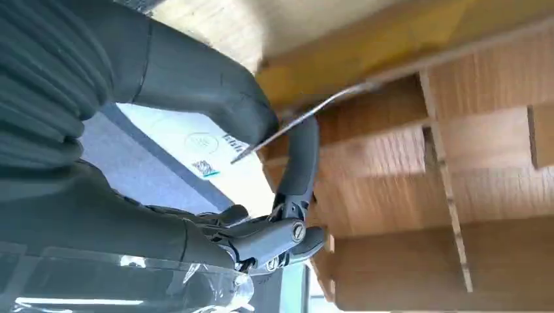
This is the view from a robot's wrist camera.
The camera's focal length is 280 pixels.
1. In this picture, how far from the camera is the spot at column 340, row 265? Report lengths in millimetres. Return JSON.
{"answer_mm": 263}
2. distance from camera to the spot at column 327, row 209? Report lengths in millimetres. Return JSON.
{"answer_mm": 259}
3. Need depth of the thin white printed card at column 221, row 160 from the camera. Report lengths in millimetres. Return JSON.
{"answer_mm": 273}
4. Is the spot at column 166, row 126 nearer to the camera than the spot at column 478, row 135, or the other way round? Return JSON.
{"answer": "spot at column 478, row 135"}
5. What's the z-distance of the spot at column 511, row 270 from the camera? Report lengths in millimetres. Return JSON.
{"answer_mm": 198}
